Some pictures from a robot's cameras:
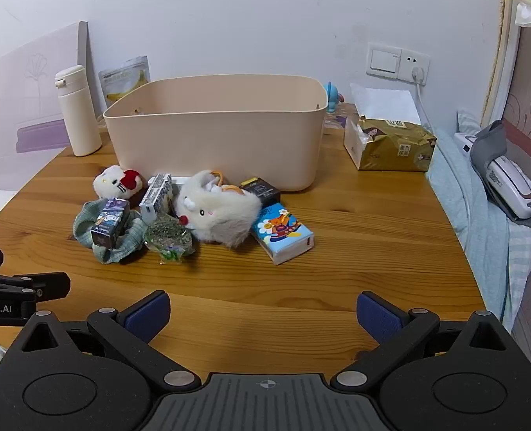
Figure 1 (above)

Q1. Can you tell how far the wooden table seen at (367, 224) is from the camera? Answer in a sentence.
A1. The wooden table seen at (367, 224) lies at roughly 13.4 in from the camera.

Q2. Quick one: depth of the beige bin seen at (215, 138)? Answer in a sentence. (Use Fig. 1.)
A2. Looking through the camera, the beige bin seen at (215, 138) is about 12.6 in away.

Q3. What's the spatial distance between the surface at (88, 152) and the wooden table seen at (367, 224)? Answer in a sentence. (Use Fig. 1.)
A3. The real-world distance between the surface at (88, 152) and the wooden table seen at (367, 224) is approximately 20.5 in.

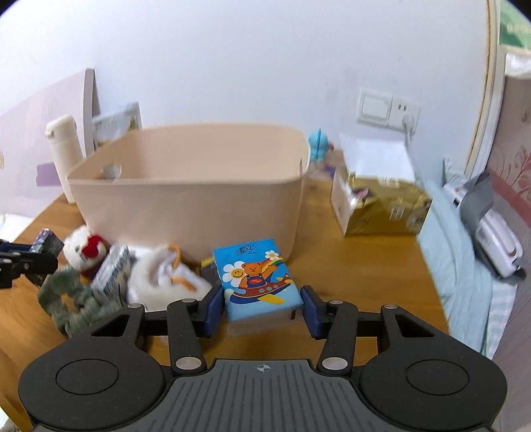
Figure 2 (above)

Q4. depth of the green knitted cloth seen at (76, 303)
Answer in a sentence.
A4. From where the picture was taken, the green knitted cloth seen at (76, 303) is about 7.3 in away.

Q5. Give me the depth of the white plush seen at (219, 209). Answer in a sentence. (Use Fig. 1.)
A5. In camera coordinates, the white plush seen at (219, 209) has a depth of 11.1 in.

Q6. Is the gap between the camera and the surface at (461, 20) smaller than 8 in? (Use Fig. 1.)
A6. No.

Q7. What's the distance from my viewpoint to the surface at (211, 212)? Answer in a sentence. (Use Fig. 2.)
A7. The picture puts the surface at (211, 212) at a depth of 8.6 in.

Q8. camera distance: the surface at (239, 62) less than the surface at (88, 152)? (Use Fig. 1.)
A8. No.

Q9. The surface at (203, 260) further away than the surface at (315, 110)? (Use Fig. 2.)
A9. No.

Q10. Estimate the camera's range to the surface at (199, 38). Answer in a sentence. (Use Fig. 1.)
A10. The camera's distance to the surface at (199, 38) comes out to 25.5 in.

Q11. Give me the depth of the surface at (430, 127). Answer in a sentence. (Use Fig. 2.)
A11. The surface at (430, 127) lies at roughly 21.4 in from the camera.

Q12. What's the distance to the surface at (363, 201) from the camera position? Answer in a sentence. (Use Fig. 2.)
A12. The surface at (363, 201) sits 12.0 in from the camera.

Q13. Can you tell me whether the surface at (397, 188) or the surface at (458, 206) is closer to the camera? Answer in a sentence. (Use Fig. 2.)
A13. Comparing how far the surface at (397, 188) and the surface at (458, 206) are from the camera, the nearer is the surface at (397, 188).

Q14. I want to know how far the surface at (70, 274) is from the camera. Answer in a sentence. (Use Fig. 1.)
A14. Looking through the camera, the surface at (70, 274) is about 10.7 in away.

